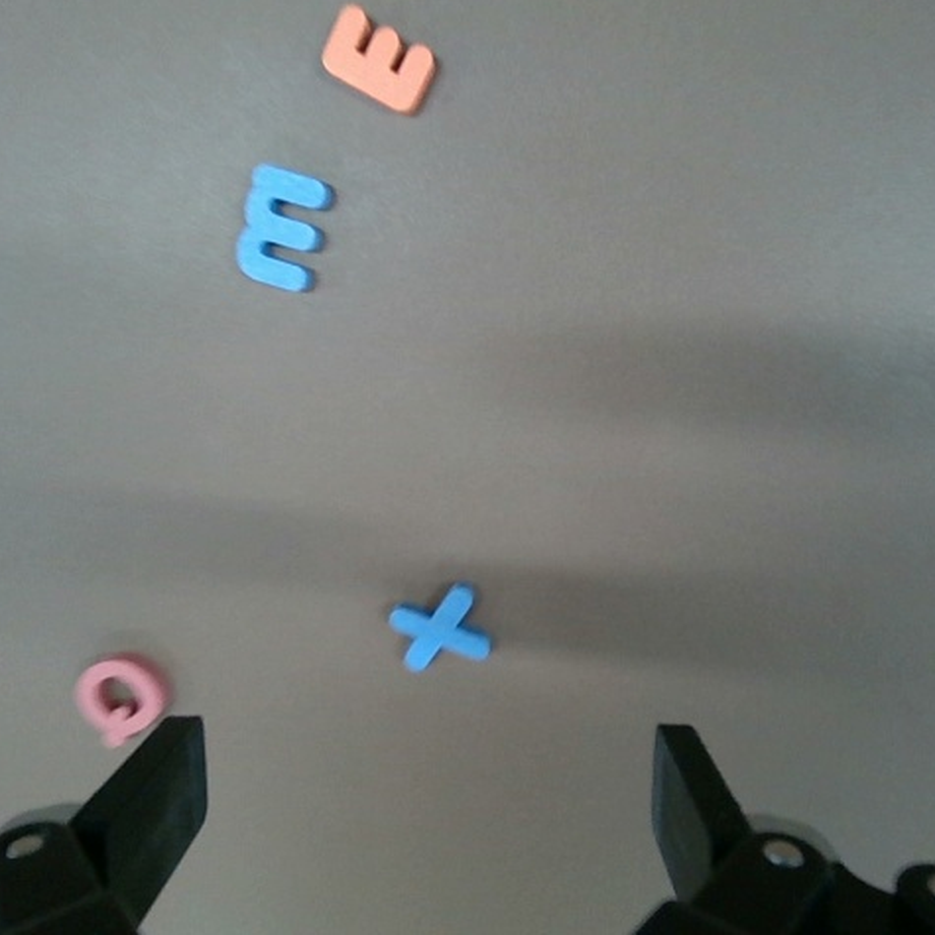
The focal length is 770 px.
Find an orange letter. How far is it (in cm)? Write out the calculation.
Position in the image: (369, 60)
Edge pixels: (331, 32), (428, 88)
Span in the image = √((428 − 331)² + (88 − 32)²) = 112 px
Real span ≈ 3.4 cm
Depth = focal length × real span / span in the image = 770 × 3.4 / 112 = 23.4 cm
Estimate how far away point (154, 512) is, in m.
0.28
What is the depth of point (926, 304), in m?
0.25
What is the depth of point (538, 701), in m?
0.29
